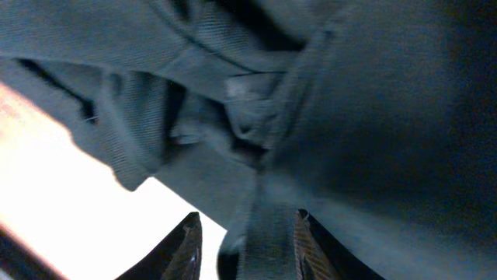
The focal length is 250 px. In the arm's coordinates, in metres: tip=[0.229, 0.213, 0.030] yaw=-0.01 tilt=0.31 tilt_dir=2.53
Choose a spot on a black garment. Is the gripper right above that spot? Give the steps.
Black garment: pixel (311, 104)
Spot straight below the gripper: (260, 198)
Gap right in the picture ≈ 0.021 m
Gap up in the picture ≈ 0.044 m
Picture right, in the arm's axes = (cos(yaw), sin(yaw)) = (cos(-0.01), sin(-0.01)) = (1.000, -0.010)
Picture up, in the arm's axes = (-sin(yaw), cos(yaw)) = (0.010, 1.000)
Move = gap right × picture right + gap up × picture up = 0.021 × (1.000, -0.010) + 0.044 × (0.010, 1.000) = (0.021, 0.044) m
Target = tip + move = (0.229, 0.213) + (0.021, 0.044) = (0.250, 0.257) m
Length of the move = √(0.021² + 0.044²) = 0.049 m
Lined up (within 0.02 m)? 0.049 ≥ 0.02, so no
